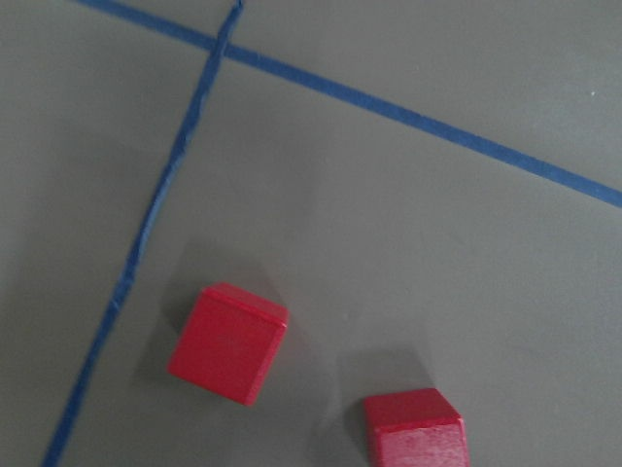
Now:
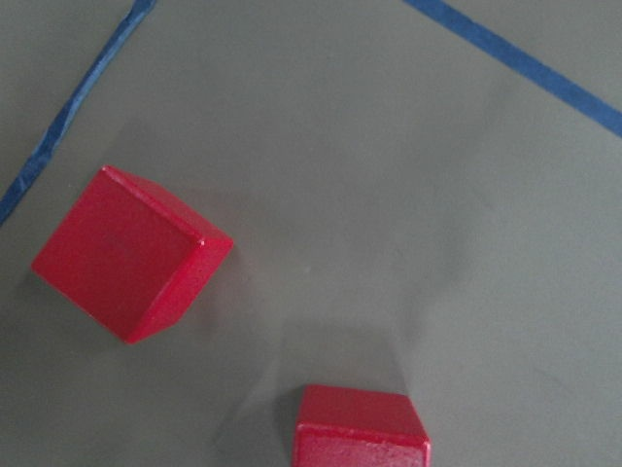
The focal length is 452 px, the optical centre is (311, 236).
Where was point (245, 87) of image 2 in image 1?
[269, 195]
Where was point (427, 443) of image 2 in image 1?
[459, 418]
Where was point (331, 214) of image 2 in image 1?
[353, 273]
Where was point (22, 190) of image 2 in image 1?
[116, 308]
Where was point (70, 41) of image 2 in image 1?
[127, 188]
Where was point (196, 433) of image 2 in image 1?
[293, 453]
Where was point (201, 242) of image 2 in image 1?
[284, 325]
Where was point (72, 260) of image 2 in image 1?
[197, 359]
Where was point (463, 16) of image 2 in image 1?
[412, 112]
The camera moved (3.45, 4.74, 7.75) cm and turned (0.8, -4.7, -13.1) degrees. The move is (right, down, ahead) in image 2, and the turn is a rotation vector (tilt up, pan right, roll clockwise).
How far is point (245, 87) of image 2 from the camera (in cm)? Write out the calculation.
Match in image 1: (269, 195)
Lens distortion: small
With the camera's turn undone = (269, 195) rotated by (-0.8, 4.7, 13.1) degrees = (316, 197)
Parallax in y = 197 - 87 = 110 px
Pixels from centre = 197 - 236 = -39 px
Depth = (focal length · move down - pixels from centre · move ahead) / parallax = (452 · 4.74 - (-39) · 7.75) / 110 = (2142.48 - (-302.25)) / 110 = 2444.73 / 110 = 22.2 cm
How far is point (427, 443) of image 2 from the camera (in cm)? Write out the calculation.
Match in image 1: (459, 418)
Lens distortion: small
With the camera's turn undone = (459, 418) rotated by (-0.8, 4.7, 13.1) degrees = (454, 465)
Parallax in x = 454 - 427 = 27 px
Pixels from centre = 454 - 311 = 143 px
Depth = (focal length · move right - pixels from centre · move ahead) / parallax = (452 · 3.45 - 143 · 7.75) / 27 = (1559.4 - 1108.25) / 27 = 451.15 / 27 = 16.7 cm
